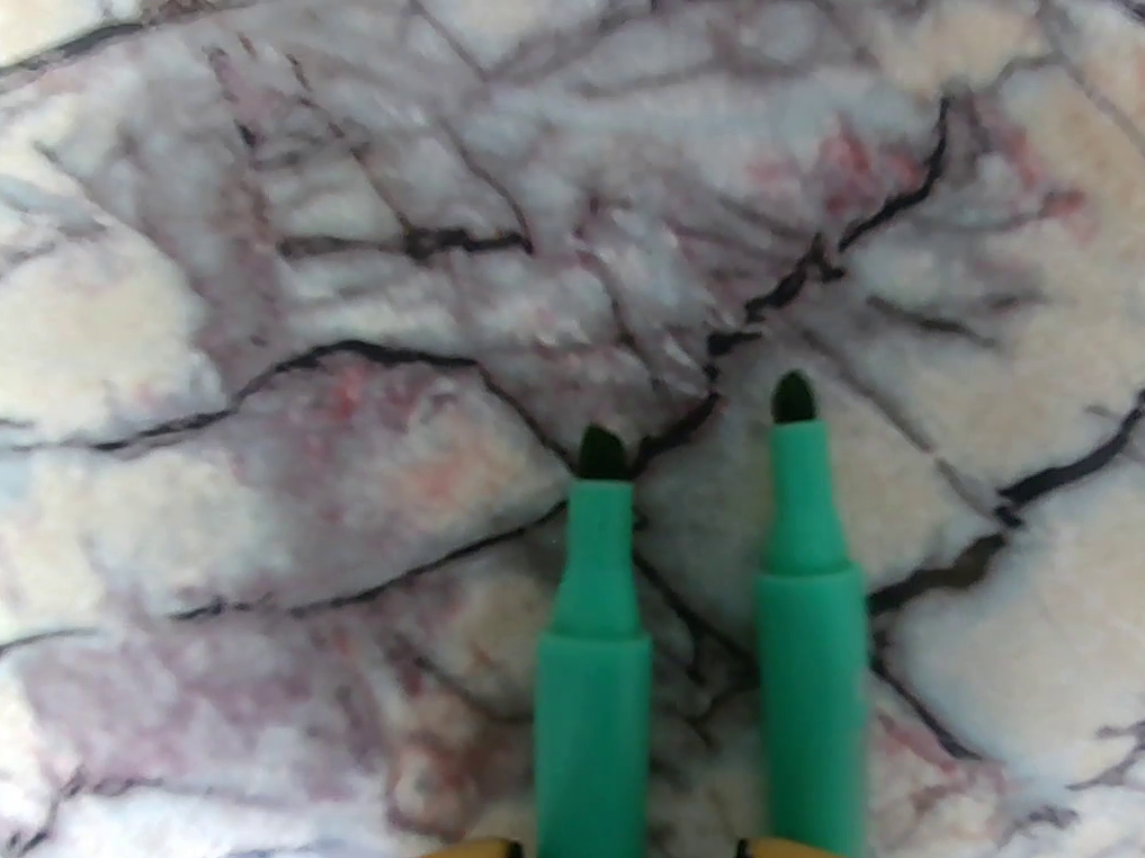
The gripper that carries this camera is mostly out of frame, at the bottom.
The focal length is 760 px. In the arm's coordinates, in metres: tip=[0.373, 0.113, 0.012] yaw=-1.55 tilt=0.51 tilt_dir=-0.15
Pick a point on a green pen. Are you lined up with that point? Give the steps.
Green pen: pixel (592, 664)
Spot straight below the gripper: (651, 813)
Offset right in the picture ≈ -0.008 m
Offset up in the picture ≈ 0.021 m
Picture right, in the arm's axes = (cos(yaw), sin(yaw)) = (cos(-1.55), sin(-1.55)) = (0.021, -1.000)
Picture up, in the arm's axes = (-sin(yaw), cos(yaw)) = (1.000, 0.021)
Move = offset right × picture right + offset up × picture up = -0.008 × (0.021, -1.000) + 0.021 × (1.000, 0.021) = (0.021, 0.008) m
New position = tip + move = (0.373, 0.113) + (0.021, 0.008) = (0.394, 0.121) m
Length of the move = √(0.021² + 0.008²) = 0.022 m
Lined up (within 0.02 m)? 0.022 ≥ 0.02, so no
